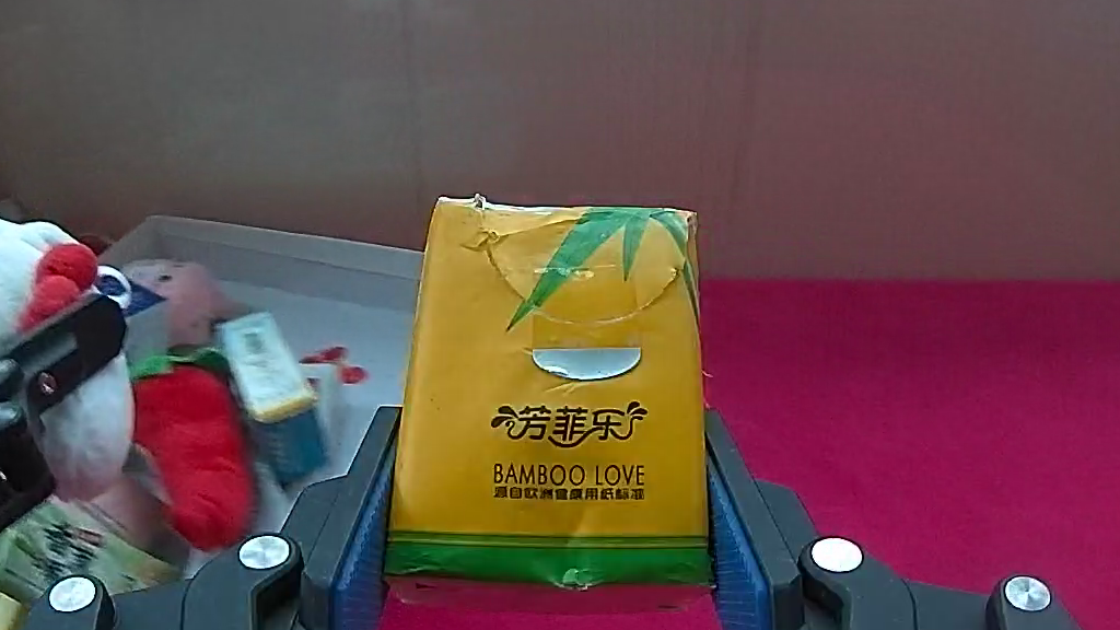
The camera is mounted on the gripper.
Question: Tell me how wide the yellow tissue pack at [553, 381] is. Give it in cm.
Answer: 4.7cm

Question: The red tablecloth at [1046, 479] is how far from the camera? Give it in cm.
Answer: 25.6cm

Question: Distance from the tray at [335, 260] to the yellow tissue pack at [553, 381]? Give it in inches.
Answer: 12.4in

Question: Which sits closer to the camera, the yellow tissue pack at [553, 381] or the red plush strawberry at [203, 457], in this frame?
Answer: the yellow tissue pack

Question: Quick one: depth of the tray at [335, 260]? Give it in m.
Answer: 0.391m

